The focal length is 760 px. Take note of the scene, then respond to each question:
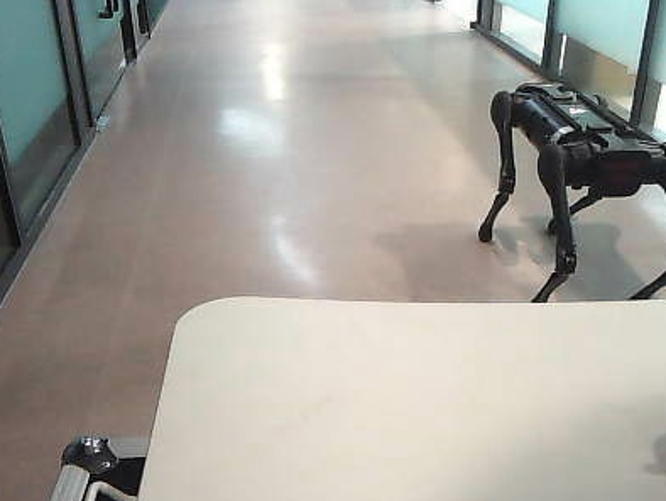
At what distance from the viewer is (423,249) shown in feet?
8.050

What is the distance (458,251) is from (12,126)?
1.444m

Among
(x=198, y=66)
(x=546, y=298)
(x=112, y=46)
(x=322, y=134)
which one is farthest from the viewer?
(x=198, y=66)

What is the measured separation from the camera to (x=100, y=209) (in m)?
2.788

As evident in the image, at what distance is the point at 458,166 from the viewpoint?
315.4 cm

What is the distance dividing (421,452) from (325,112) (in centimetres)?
350.1

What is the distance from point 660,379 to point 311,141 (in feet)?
9.827

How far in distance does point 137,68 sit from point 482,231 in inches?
117.08

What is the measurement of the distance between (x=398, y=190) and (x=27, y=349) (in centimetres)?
149.1

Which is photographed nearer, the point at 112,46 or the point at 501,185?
the point at 501,185

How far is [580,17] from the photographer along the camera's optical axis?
3.963m

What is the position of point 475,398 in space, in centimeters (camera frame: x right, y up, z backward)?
(9.6, -9.9, -51.0)

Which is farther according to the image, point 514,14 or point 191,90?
point 514,14

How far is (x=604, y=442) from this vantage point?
47.1 cm

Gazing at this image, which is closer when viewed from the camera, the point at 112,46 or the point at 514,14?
the point at 112,46

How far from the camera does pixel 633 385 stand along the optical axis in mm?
525

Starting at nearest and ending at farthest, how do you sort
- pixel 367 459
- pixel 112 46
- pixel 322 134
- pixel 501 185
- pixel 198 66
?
1. pixel 367 459
2. pixel 501 185
3. pixel 322 134
4. pixel 112 46
5. pixel 198 66

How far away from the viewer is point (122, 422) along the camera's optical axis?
167.0 centimetres

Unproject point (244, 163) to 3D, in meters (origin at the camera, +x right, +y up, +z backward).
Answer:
(-0.369, 0.361, -3.206)

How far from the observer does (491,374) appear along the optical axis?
0.535 meters

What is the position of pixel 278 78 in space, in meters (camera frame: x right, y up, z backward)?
(-0.316, 0.986, -4.465)

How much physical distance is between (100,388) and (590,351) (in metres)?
1.447

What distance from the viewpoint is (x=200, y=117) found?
12.467ft
